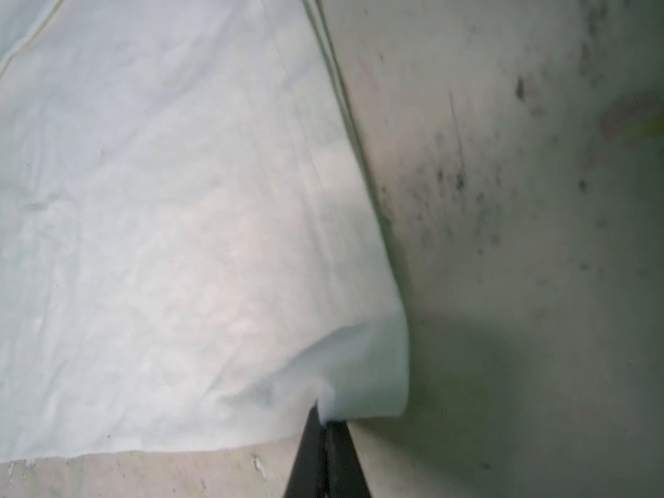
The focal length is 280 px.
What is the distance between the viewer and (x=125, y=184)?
141 mm

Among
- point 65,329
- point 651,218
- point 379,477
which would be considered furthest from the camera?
point 65,329

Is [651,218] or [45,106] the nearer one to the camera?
[651,218]

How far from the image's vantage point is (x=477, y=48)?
3.29 inches

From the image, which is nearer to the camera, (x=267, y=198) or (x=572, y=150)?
(x=572, y=150)

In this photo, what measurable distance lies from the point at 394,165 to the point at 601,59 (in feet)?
0.176

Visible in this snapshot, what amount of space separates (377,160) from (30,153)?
0.749ft

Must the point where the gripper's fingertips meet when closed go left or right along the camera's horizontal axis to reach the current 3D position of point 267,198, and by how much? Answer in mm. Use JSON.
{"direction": "left", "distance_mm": 21}

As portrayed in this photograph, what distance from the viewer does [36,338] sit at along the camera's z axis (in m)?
0.181

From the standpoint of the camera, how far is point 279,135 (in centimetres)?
10.6

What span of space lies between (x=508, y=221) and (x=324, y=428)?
0.076 metres

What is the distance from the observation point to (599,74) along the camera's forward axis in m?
0.074

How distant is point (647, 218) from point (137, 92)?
0.640 ft

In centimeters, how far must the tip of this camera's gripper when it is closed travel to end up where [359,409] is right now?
1.4

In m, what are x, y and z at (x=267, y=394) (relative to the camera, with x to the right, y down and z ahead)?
(-0.026, 0.055, 0.111)

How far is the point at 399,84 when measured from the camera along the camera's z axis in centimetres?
9.2

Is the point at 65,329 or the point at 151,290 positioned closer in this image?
the point at 151,290

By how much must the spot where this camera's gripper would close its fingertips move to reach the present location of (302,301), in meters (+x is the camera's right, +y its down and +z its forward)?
(-0.007, -0.035, 0.012)

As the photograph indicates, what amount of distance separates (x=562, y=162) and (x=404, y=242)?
45 mm

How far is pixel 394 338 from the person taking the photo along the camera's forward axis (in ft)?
0.303

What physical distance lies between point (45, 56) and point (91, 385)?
0.613 feet

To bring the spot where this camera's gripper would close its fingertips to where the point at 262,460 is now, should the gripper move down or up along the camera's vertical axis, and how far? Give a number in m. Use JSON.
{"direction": "down", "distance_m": 0.029}

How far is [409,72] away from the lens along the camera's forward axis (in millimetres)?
91

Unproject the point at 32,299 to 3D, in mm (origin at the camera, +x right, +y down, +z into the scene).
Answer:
(-203, 32, 181)

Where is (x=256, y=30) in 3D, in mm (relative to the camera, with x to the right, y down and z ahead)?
(-29, -79, 110)

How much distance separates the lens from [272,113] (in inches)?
4.23

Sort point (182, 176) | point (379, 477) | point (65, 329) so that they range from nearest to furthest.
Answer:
point (379, 477) → point (182, 176) → point (65, 329)
